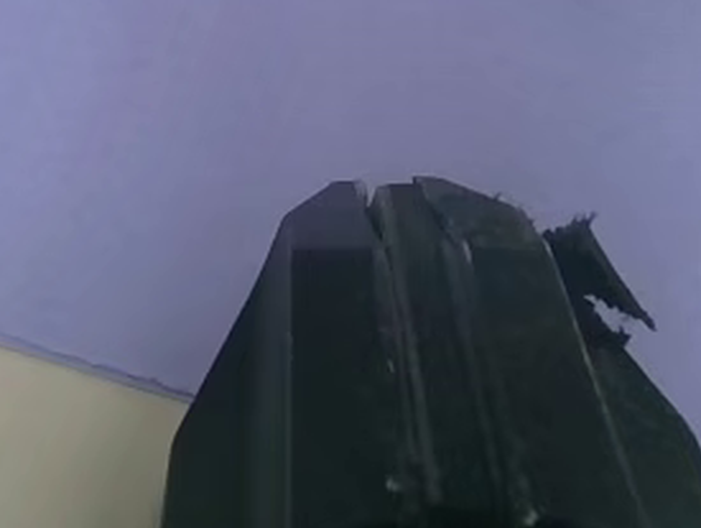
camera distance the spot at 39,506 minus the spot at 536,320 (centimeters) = 3
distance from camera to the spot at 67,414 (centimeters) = 10
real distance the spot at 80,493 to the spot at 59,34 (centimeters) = 5
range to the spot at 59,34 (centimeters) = 11
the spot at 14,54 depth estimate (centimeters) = 11
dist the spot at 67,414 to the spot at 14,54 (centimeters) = 4
